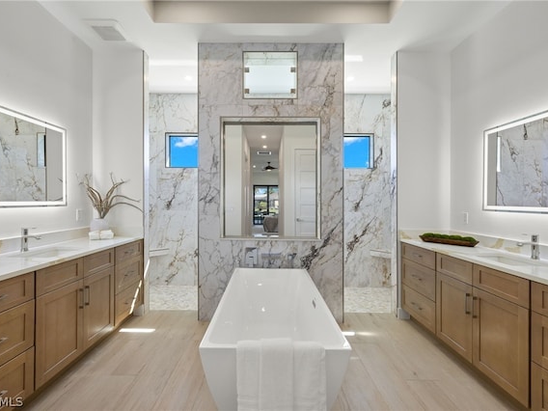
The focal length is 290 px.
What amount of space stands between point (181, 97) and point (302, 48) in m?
2.20

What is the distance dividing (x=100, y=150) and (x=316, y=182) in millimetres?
2464

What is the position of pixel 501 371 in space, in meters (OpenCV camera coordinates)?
(1.44, 1.06, 1.92)

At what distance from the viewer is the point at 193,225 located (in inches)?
176

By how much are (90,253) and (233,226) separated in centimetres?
146

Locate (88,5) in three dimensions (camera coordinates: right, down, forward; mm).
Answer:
(-1624, -1747, 2503)

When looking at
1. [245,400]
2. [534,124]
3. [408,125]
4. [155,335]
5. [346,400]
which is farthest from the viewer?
[408,125]

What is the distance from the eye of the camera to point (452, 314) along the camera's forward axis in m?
2.45

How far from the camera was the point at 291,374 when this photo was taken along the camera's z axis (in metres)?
1.39

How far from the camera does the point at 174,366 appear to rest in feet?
7.43

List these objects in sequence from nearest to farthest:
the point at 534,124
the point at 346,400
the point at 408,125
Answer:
the point at 346,400 < the point at 534,124 < the point at 408,125

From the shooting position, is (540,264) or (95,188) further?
(95,188)

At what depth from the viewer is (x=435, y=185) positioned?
3381 mm

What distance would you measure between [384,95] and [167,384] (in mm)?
4570

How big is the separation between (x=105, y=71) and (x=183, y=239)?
7.97 ft

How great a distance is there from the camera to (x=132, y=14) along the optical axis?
2.63 meters

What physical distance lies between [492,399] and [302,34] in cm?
339

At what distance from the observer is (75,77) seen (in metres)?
2.97

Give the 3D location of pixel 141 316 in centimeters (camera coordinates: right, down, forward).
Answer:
(-148, 124, 322)

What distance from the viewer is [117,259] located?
274 cm

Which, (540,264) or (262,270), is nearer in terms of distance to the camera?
(540,264)

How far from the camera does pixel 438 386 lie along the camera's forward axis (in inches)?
82.7
